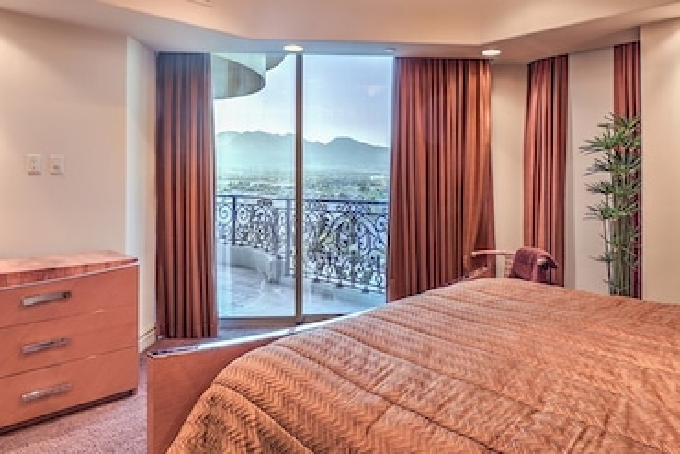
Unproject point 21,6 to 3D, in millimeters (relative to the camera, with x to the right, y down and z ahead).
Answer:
(-1808, -1291, 2937)

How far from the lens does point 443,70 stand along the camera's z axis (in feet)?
12.6

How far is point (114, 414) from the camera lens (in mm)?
2892

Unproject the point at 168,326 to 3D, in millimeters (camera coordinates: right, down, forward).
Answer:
(-1322, 763, 4118)

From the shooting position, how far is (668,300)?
279 cm

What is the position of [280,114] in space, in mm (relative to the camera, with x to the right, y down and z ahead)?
(-486, -987, 4172)

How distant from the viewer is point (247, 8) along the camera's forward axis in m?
3.34

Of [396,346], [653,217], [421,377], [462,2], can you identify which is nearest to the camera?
[421,377]

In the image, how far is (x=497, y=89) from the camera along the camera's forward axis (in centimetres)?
395

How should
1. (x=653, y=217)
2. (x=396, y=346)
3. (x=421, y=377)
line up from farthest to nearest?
(x=653, y=217) → (x=396, y=346) → (x=421, y=377)

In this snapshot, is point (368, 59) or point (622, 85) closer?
point (622, 85)

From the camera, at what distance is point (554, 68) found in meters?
3.62

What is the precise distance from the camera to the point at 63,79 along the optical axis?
3.30 meters

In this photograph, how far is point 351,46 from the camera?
3.52 metres

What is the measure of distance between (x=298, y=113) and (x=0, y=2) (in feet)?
6.61

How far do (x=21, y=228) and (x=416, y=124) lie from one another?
2.80 metres

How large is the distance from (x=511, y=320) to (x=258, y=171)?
296cm

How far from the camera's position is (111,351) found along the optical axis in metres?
3.02

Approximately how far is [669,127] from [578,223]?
1.12 m

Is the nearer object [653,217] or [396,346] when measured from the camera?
[396,346]

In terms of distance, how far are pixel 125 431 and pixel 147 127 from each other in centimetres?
221

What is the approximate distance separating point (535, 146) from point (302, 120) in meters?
2.00

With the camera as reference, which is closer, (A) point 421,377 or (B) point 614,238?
(A) point 421,377
